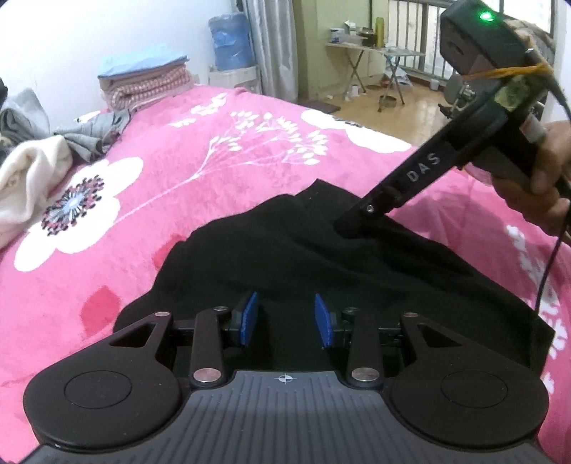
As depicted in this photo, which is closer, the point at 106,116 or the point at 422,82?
the point at 106,116

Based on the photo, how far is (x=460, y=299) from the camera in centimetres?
15.8

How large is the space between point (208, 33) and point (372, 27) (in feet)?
4.495

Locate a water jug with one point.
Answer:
[230, 39]

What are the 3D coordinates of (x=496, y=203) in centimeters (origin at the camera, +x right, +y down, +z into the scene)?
(24.8, -3.7, 24.1)

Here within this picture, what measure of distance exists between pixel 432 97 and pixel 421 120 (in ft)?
2.420

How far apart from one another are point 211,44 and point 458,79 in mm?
1615

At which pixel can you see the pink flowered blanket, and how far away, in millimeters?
[178,160], 339 millimeters

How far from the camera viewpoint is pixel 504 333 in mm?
131

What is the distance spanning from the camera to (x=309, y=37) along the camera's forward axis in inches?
57.04

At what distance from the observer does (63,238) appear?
10.06 inches

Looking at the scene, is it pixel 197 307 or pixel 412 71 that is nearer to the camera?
pixel 197 307

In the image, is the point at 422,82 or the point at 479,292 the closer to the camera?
the point at 479,292

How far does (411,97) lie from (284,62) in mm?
1279

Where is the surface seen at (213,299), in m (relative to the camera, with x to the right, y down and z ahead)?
(-0.047, 0.041, 0.165)

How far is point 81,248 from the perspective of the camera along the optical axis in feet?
0.793

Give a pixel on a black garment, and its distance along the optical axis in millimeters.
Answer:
(285,257), 177 millimeters

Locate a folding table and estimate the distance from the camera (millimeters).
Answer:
(375, 49), 1349 millimeters

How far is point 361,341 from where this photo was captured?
7.7 cm

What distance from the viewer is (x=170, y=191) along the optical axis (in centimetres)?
29.4

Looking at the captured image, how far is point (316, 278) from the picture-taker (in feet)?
0.558
